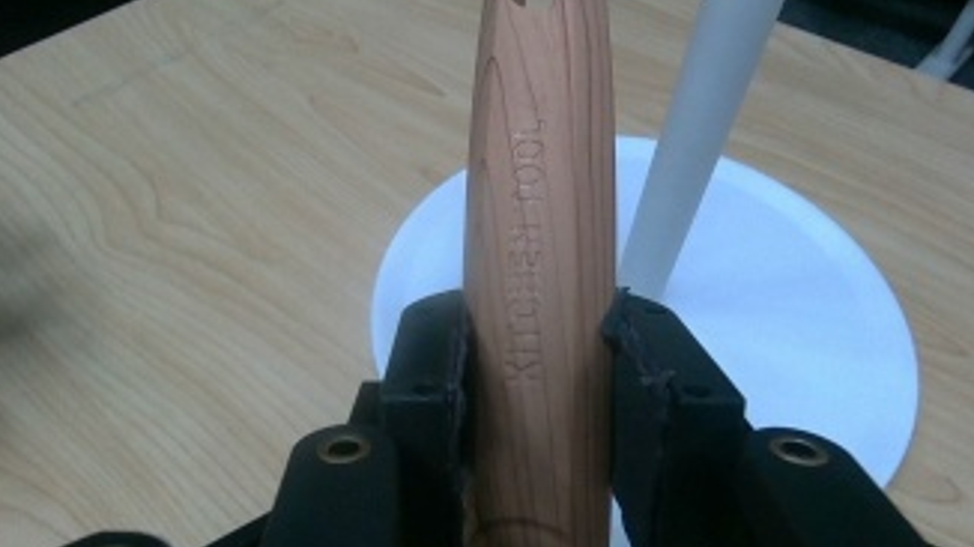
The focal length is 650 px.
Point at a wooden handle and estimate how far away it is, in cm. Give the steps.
Location: (539, 261)
Opposite edges: (467, 309), (608, 309)
Apparent size = 608 − 467 = 141 px
Actual size ≈ 2.0 cm
Depth = focal length × actual size / apparent size = 650 × 2.0 / 141 = 9.2 cm
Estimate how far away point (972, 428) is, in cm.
23.6
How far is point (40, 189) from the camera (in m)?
0.325
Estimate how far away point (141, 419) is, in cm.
24.5
